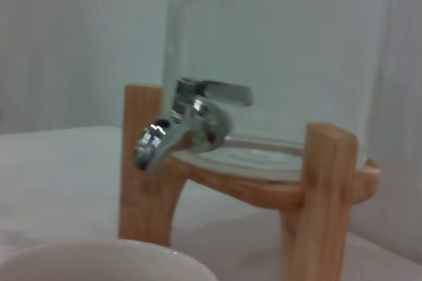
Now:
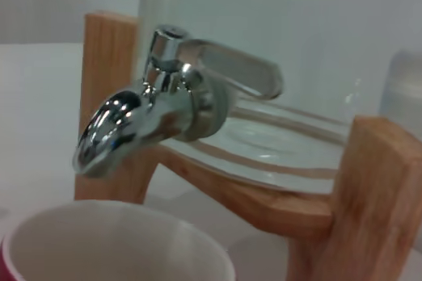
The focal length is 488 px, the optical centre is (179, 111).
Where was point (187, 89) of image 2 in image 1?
[199, 117]
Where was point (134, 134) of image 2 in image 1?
[166, 144]
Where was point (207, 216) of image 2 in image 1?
[227, 245]
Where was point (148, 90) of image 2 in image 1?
[174, 116]
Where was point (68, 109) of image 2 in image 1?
[104, 177]
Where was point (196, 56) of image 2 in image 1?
[201, 96]
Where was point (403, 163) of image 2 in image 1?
[334, 142]
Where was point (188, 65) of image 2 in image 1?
[197, 102]
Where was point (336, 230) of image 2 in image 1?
[304, 197]
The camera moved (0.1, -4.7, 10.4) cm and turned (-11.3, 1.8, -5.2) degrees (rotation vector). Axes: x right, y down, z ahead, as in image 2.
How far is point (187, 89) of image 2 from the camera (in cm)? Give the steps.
Match in image 1: (199, 117)
Lens distortion: small
Corrected for the turn = (199, 117) rotated by (11.3, -1.8, 5.2) degrees = (188, 21)
Disparity in y = 21 - 89 = -68 px
Pixels from centre = 21 - 111 = -90 px
Depth = (focal length · move down - pixels from centre · move ahead) / disparity = (488 · (-4.7) - (-90) · 10.4) / (-68) = (-2293.6 - (-936)) / (-68) = -1357.6 / (-68) = 20.0 cm
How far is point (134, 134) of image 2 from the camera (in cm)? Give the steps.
Match in image 1: (166, 144)
Lens distortion: small
Corrected for the turn = (166, 144) rotated by (11.3, -1.8, 5.2) degrees = (152, 45)
Disparity in y = 45 - 134 = -89 px
Pixels from centre = 45 - 111 = -66 px
Depth = (focal length · move down - pixels from centre · move ahead) / disparity = (488 · (-4.7) - (-66) · 10.4) / (-89) = (-2293.6 - (-686.4)) / (-89) = -1607.2 / (-89) = 18.1 cm
